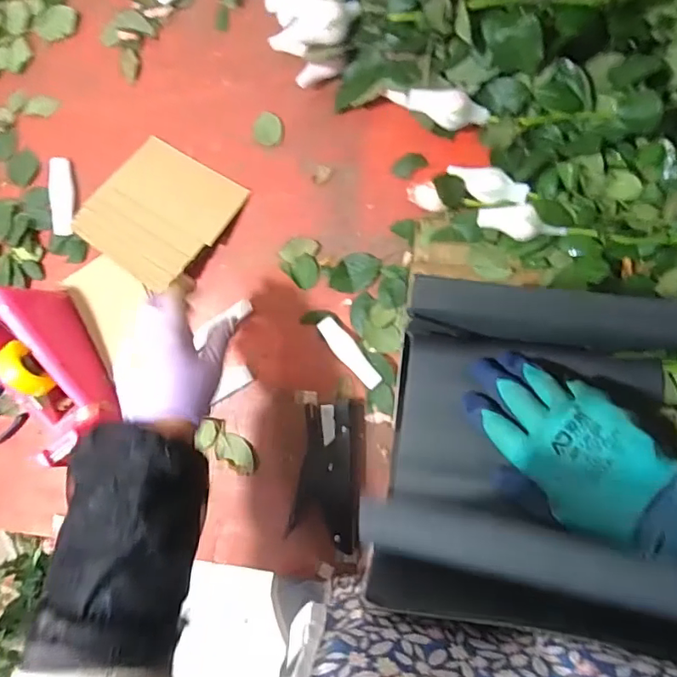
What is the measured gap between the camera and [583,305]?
0.476m

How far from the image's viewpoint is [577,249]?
1.599 feet

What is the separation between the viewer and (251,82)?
574 mm

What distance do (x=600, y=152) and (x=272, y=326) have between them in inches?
14.46

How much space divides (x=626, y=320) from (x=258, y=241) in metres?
0.376

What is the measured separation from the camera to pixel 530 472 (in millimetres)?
378

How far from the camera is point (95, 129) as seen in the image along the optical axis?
1.943 feet

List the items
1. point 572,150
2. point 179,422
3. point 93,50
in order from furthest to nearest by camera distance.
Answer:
point 93,50 > point 572,150 > point 179,422

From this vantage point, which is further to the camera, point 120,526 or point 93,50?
point 93,50

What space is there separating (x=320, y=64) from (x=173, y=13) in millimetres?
201

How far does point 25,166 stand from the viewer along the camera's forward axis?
60.6 cm

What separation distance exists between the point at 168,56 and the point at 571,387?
0.559 metres

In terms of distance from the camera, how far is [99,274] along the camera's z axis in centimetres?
56.5

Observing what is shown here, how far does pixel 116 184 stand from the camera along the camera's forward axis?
54.7cm

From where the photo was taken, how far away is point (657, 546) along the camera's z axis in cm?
31.7

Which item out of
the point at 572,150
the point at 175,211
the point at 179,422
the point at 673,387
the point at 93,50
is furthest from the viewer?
the point at 93,50

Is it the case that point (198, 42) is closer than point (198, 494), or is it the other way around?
point (198, 494)

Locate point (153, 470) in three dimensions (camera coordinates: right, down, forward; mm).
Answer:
(-125, 89, 344)

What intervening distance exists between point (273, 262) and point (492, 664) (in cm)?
42.1

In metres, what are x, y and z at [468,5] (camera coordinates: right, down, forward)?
(0.119, -0.304, 0.466)

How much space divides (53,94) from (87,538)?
0.530m

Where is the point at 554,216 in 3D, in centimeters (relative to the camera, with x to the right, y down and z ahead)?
(20.8, -11.7, 48.9)

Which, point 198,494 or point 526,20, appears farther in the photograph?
point 526,20
